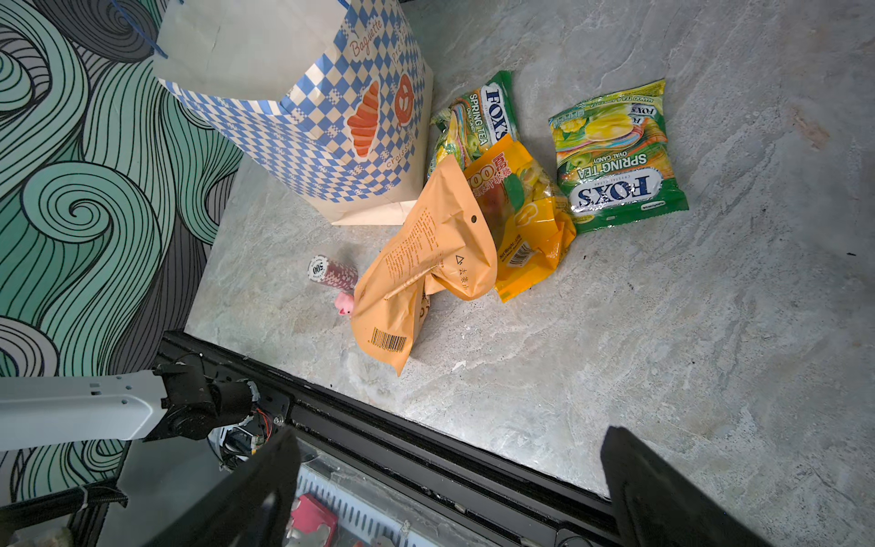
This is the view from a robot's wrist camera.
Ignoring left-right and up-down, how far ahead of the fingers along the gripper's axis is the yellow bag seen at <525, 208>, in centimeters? 29.4 centimetres.
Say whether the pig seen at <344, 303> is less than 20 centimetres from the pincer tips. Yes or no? No.
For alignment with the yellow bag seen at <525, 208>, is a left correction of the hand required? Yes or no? No.
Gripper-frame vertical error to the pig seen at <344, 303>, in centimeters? Down: 17.3 centimetres.
